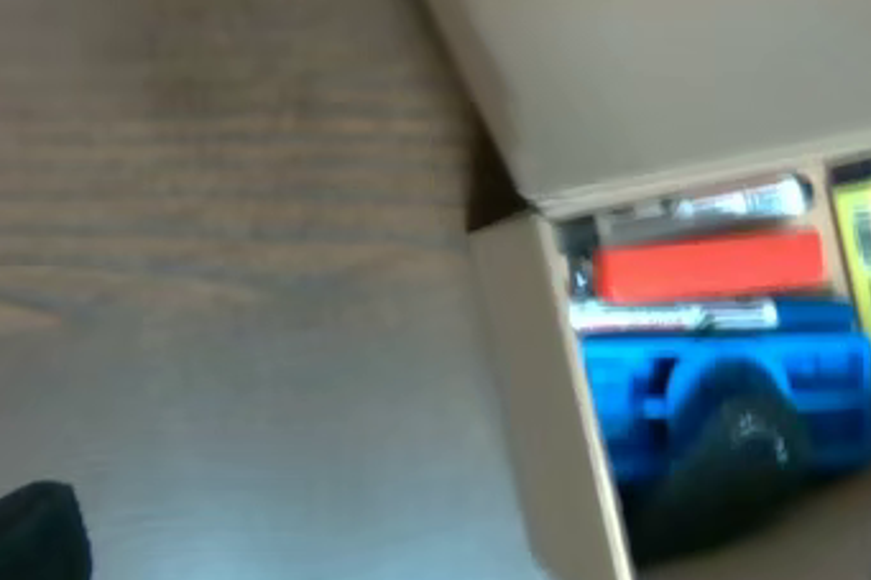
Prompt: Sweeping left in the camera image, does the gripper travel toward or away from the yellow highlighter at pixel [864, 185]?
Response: away from

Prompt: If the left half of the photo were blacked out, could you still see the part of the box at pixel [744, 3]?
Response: yes

